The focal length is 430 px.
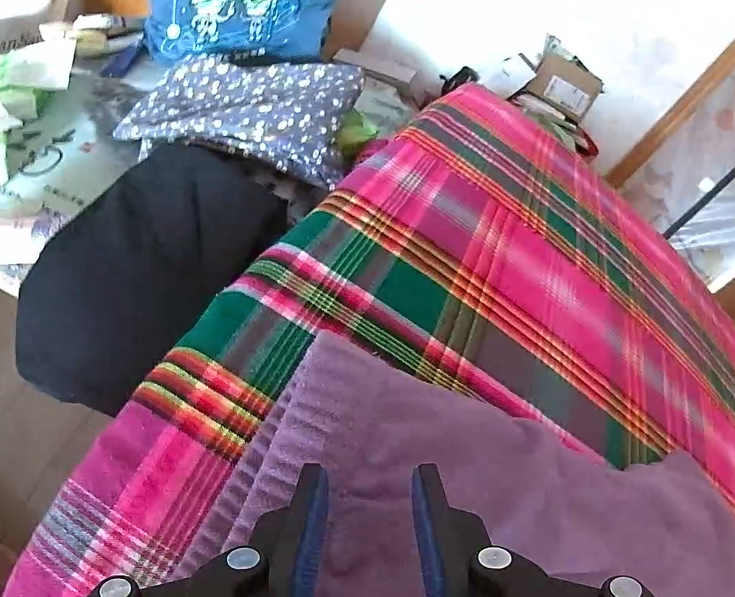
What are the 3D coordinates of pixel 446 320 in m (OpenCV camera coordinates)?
(0.042, 0.011, 0.229)

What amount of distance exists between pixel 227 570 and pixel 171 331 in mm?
232

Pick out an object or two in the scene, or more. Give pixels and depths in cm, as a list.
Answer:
- purple garment [562,513]: 14.8 cm
- black cloth [140,276]: 27.6 cm
- purple dotted pillow [251,109]: 37.5 cm

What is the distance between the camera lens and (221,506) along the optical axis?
12.3 cm

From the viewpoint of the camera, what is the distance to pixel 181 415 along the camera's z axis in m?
0.144

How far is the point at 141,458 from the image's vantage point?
0.129 metres

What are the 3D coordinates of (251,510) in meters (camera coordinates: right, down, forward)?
(-0.036, 0.063, 0.116)

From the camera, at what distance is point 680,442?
271 mm

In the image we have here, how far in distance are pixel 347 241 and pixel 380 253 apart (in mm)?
20

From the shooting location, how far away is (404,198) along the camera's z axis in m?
0.281

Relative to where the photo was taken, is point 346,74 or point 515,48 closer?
point 346,74

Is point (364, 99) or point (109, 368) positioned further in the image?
point (364, 99)

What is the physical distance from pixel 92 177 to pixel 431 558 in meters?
0.423

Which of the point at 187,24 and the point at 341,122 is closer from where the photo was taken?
the point at 341,122

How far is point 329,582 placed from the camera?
0.344 feet

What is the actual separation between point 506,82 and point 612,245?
36.76 inches

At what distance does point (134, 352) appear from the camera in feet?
0.827

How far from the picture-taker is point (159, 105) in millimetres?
402
